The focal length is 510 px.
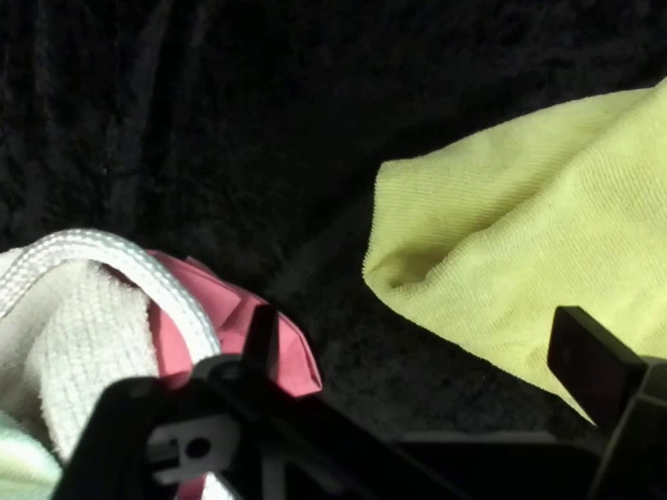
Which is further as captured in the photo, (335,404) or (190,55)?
(335,404)

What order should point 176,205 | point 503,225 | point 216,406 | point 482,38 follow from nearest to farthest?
point 216,406
point 503,225
point 482,38
point 176,205

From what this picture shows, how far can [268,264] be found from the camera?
270 millimetres

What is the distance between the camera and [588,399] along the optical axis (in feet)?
0.457

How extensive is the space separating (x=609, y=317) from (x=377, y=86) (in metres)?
0.152

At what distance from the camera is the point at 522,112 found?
24.8 cm

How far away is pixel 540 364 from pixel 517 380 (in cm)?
2.8

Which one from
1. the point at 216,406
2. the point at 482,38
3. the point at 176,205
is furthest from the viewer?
the point at 176,205

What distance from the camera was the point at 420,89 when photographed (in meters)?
0.250

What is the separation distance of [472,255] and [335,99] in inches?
4.01

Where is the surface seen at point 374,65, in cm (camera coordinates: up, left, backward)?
(9.0, -2.0, -25.0)

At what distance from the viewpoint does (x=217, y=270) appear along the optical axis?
0.893ft

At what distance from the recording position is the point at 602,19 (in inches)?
9.42

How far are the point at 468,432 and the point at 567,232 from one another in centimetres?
12.1

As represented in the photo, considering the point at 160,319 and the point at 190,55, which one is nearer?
the point at 160,319

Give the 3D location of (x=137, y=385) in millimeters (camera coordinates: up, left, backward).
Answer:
(-28, 41, -106)

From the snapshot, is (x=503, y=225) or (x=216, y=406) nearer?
(x=216, y=406)

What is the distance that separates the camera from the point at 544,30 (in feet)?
0.793

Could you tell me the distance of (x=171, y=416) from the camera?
10.6cm

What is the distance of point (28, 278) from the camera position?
254 mm

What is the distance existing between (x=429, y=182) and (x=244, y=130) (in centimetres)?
9.9

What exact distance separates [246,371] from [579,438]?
0.744ft

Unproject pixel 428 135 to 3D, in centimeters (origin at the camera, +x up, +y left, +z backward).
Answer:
(5.6, -4.7, -25.3)
